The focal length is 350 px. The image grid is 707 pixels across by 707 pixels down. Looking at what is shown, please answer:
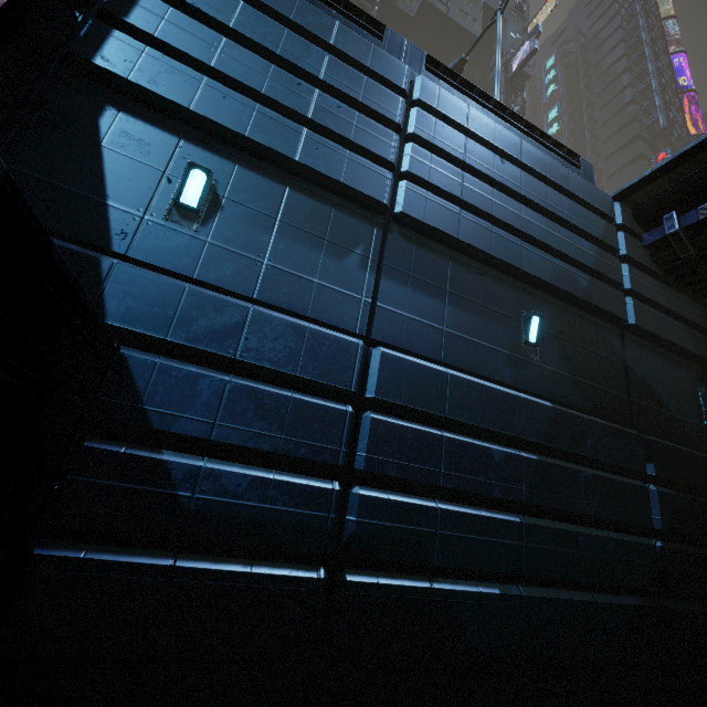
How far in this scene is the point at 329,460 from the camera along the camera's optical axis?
14.0 ft

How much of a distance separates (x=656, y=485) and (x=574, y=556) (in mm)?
3061

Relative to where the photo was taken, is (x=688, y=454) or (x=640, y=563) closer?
(x=640, y=563)

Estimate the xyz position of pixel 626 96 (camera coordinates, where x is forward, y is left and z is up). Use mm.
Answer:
(43125, -33354, 31333)

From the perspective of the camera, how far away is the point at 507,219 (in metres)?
6.95

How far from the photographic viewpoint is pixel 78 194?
13.5 feet

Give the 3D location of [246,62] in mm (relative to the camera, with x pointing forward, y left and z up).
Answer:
(5383, 1623, 4432)

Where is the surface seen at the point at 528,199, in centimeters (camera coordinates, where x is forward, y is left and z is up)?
(745, -369, 325)

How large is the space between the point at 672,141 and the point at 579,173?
52.9m

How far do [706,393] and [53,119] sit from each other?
1322cm

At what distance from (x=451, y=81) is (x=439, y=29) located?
105 ft

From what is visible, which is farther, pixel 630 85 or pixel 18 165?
pixel 630 85

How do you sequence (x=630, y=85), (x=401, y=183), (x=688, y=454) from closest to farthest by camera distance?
(x=401, y=183)
(x=688, y=454)
(x=630, y=85)

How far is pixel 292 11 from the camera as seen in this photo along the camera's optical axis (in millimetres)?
6074

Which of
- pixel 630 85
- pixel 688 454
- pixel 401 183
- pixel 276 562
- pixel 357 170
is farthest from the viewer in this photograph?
pixel 630 85

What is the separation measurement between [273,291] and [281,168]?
2.03m

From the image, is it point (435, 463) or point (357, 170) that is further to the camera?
point (357, 170)

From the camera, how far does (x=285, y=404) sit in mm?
4230

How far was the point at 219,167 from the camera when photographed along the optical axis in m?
4.96

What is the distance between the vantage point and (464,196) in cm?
661

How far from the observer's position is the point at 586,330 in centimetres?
736

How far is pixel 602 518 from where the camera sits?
5844 mm

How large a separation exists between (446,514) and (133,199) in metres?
5.67
